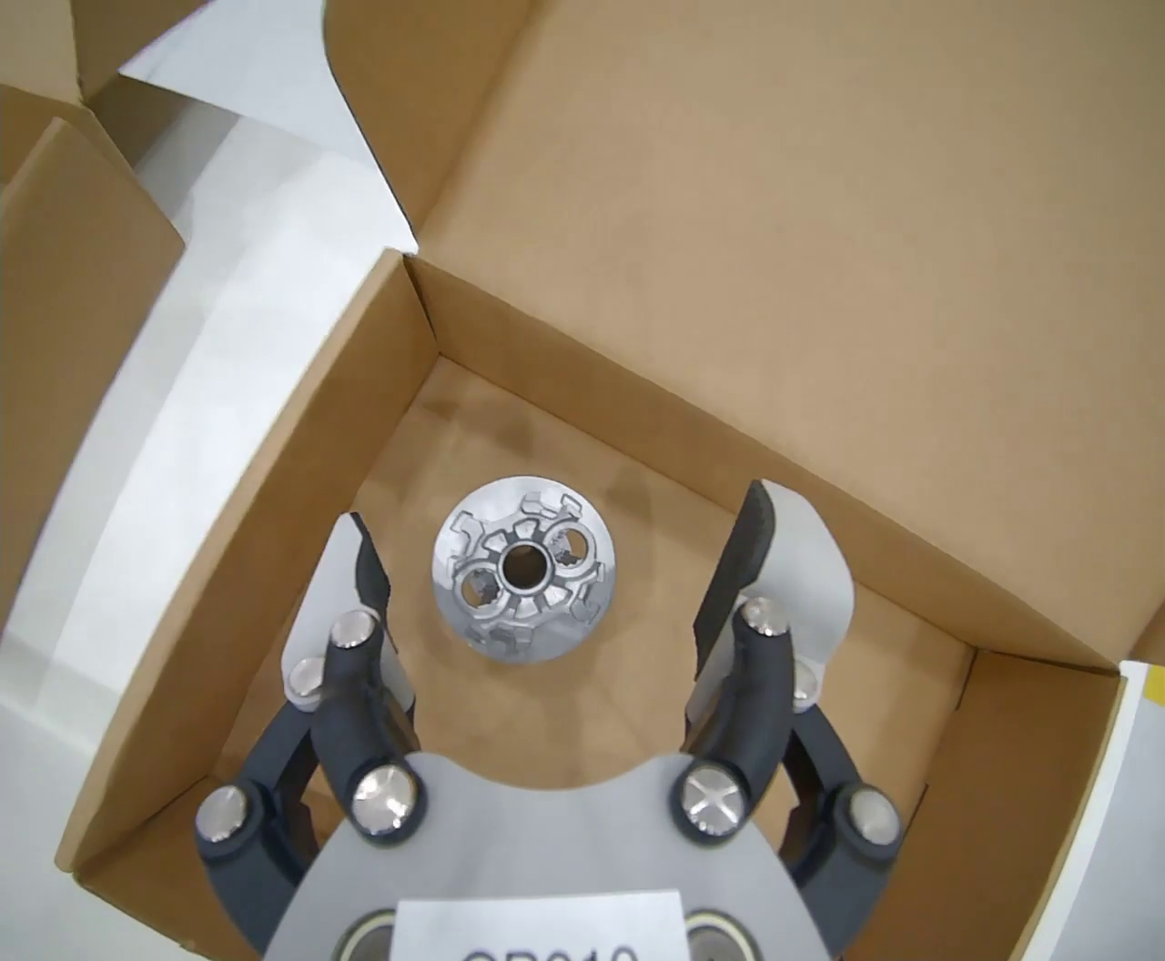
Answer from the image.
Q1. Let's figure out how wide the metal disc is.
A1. Approximately 2.2 inches.

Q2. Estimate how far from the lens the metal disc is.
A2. Approximately 5.2 inches.

